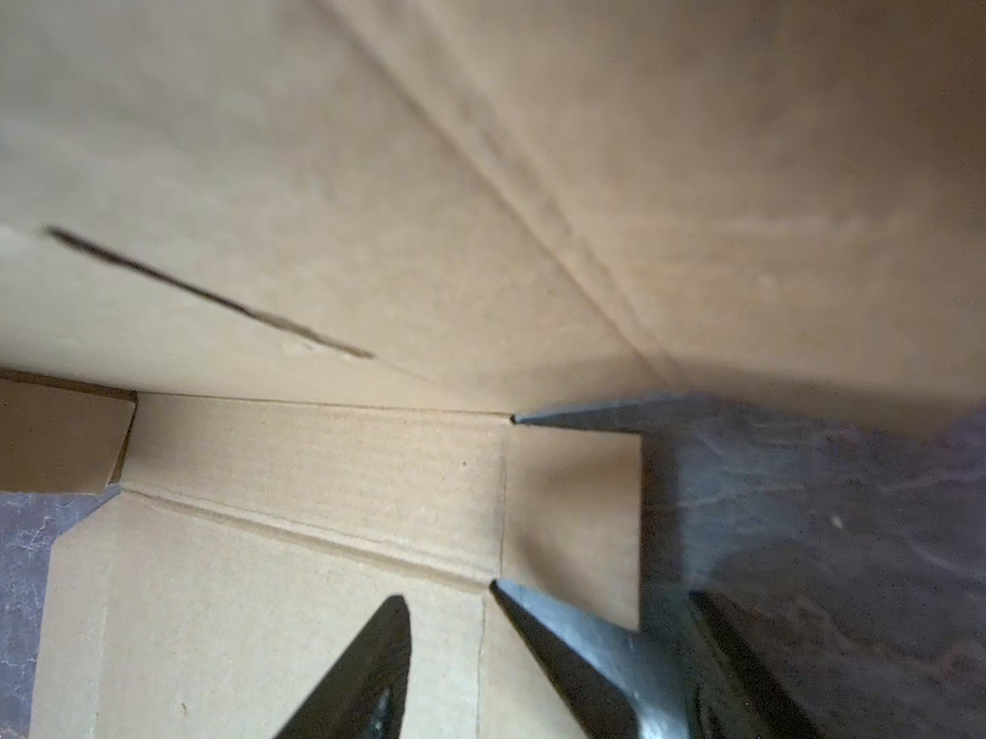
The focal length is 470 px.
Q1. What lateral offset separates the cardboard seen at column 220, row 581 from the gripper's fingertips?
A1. left: 11.4 cm

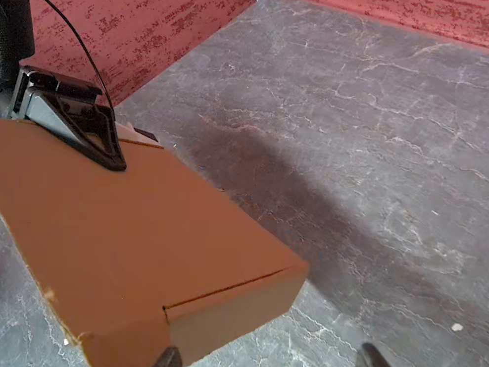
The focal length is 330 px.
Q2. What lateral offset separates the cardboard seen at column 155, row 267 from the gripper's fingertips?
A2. left: 5.3 cm

